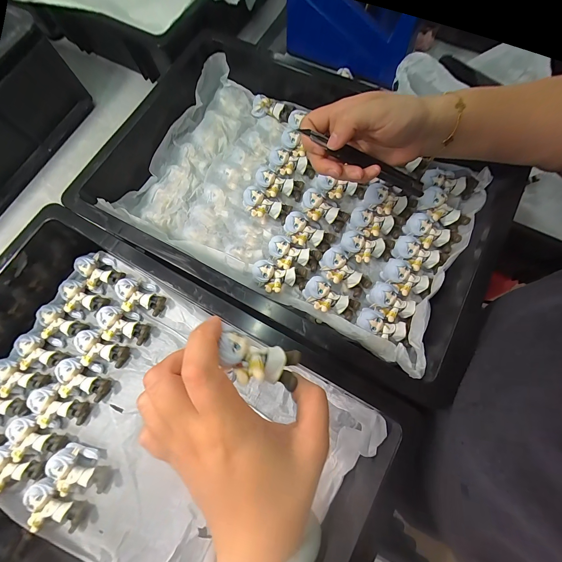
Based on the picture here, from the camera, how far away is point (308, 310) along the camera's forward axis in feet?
1.000

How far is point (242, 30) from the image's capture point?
0.426 metres

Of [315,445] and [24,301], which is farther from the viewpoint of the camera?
[24,301]

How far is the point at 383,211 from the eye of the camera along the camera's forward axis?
0.326m

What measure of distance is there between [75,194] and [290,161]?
254 mm

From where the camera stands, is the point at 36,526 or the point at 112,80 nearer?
the point at 36,526

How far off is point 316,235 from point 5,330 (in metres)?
0.396

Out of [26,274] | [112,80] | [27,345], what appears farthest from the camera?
[112,80]

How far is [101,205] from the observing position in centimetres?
31.4

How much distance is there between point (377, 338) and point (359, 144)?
0.193 meters

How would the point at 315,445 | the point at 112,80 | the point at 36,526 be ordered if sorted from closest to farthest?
1. the point at 315,445
2. the point at 36,526
3. the point at 112,80

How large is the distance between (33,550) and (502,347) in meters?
0.478

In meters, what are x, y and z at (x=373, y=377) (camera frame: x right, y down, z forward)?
(0.082, 0.085, 0.237)

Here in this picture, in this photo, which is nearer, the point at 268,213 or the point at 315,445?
the point at 315,445

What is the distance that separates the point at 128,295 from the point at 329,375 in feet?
0.849

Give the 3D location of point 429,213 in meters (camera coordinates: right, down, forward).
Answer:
(0.178, -0.081, 0.319)

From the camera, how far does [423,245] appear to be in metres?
0.314

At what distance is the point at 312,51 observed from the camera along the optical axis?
0.383m

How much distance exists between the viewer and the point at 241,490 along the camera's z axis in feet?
0.430

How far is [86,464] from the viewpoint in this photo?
0.294 m

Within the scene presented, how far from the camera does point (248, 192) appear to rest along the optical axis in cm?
33.0

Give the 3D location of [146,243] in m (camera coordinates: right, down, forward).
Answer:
(-0.141, -0.040, 0.280)

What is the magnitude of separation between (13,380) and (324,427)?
1.208 ft
